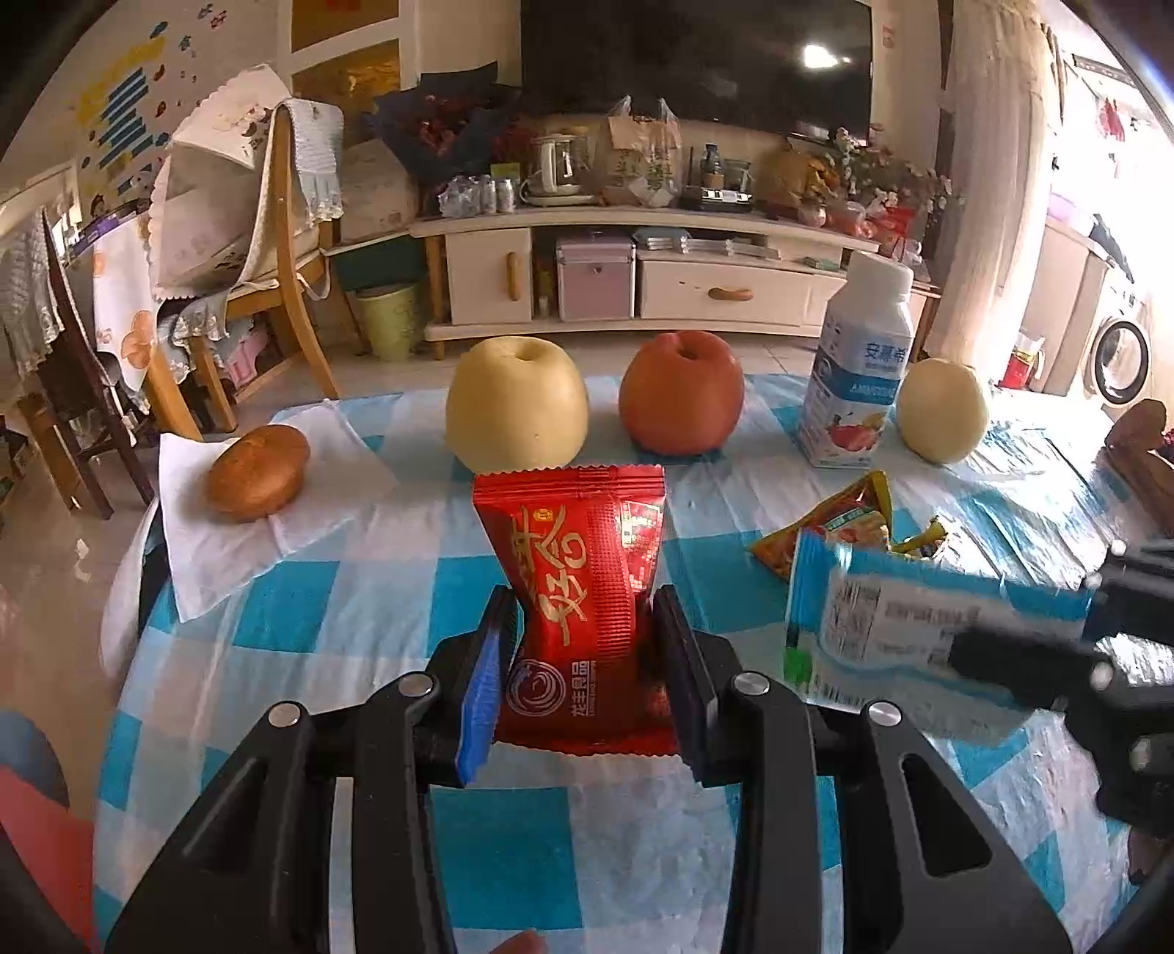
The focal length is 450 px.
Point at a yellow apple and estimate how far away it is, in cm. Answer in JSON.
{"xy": [517, 404], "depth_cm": 21.1}
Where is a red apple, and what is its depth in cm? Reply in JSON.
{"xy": [682, 392], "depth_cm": 23.7}
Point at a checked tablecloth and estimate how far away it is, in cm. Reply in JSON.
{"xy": [352, 587], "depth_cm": 19.6}
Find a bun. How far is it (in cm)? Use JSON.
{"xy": [257, 473], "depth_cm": 21.6}
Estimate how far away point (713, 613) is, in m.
0.189
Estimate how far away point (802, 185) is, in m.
1.123
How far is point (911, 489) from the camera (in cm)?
24.8
